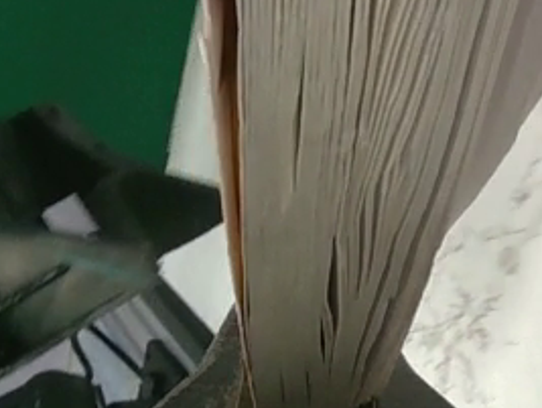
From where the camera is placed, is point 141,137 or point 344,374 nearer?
point 344,374

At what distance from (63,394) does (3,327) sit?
0.258m

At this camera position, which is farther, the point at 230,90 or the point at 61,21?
the point at 61,21

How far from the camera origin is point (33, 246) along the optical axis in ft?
1.018

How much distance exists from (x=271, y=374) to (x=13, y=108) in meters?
0.567

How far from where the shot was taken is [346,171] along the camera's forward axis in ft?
0.280

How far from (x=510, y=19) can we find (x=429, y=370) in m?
0.346

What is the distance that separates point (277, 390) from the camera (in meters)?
0.098

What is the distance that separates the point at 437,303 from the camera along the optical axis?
15.80 inches

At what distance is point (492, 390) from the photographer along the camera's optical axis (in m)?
0.367

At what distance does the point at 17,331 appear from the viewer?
1.055ft

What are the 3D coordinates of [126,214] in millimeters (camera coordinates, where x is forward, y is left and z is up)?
(405, 72, -5)

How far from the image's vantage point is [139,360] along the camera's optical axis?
722mm

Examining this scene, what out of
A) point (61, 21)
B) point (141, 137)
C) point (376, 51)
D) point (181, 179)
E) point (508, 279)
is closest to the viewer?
point (376, 51)

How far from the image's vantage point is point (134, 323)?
2.429ft

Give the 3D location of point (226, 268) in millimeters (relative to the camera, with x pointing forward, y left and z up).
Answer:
(601, 33, -49)

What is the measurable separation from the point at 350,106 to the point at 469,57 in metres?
0.013

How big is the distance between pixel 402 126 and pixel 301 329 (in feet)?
0.090

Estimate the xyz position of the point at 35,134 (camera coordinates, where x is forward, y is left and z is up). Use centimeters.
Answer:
(40.7, 11.8, 3.5)

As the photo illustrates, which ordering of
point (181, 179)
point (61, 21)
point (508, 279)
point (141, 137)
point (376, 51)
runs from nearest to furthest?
point (376, 51) → point (508, 279) → point (181, 179) → point (61, 21) → point (141, 137)

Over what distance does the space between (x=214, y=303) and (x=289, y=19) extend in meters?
0.548

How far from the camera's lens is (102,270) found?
30.7 centimetres

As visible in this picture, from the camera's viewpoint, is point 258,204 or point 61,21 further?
point 61,21
